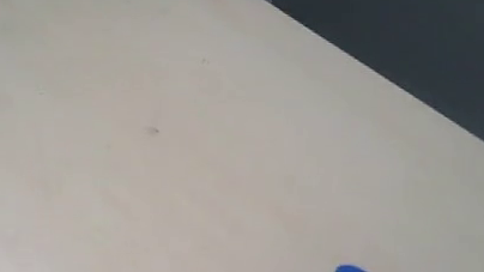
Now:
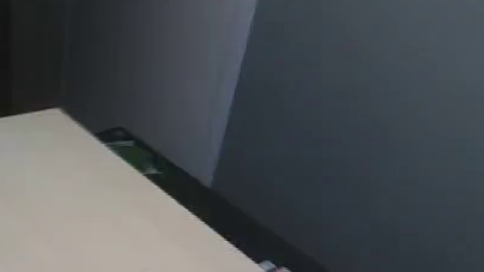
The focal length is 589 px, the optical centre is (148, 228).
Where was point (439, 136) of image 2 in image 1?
out of view
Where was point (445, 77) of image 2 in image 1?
out of view
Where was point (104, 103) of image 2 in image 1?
out of view
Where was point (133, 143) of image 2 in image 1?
out of view
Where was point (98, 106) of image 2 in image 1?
out of view
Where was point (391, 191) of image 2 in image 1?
out of view
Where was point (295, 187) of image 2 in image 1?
out of view
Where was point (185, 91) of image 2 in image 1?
out of view
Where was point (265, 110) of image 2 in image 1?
out of view
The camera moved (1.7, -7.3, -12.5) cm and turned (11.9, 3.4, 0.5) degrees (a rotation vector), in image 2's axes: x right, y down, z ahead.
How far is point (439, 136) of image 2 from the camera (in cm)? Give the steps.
Match in image 1: out of view, so can't triangulate
Depth by eye ≈ 74.6 cm
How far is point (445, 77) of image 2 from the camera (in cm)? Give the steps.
Match in image 1: out of view, so can't triangulate
Depth by eye ≈ 72.3 cm
